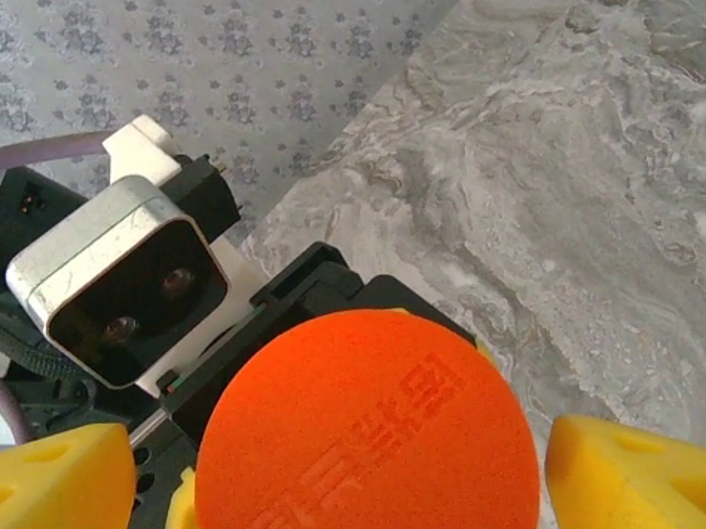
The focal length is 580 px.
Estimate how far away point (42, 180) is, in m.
0.21
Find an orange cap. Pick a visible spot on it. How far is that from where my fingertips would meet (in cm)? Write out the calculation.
Where the fingertips would meet: pixel (340, 447), depth ~ 9.3 cm
Orange cap: pixel (369, 456), depth ~ 7.9 cm
Forward = object depth - fingertip depth = 7.9 - 9.3 = -1.4 cm
Right of the fingertips ~ 0.4 cm
Down from the fingertips ~ -0.4 cm
Distance = sqrt(forward**2 + right**2 + down**2) = sqrt((-1.4)**2 + 0.4**2 + (-0.4)**2) = 1.5 cm
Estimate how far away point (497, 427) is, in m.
0.08
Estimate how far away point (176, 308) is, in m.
0.15
